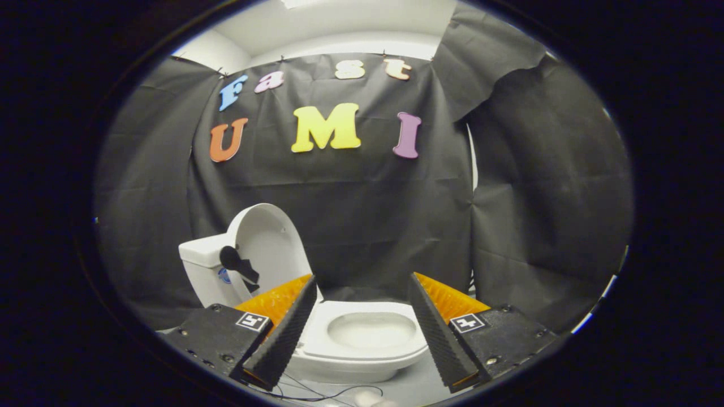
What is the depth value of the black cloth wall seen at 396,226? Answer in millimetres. About 1112 millimetres
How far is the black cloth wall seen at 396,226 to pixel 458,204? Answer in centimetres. About 42.0 centimetres
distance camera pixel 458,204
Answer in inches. About 40.2 inches
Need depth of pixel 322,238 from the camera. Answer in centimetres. About 108.5 centimetres
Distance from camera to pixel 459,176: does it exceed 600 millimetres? Yes
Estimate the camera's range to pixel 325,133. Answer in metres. About 0.994 metres
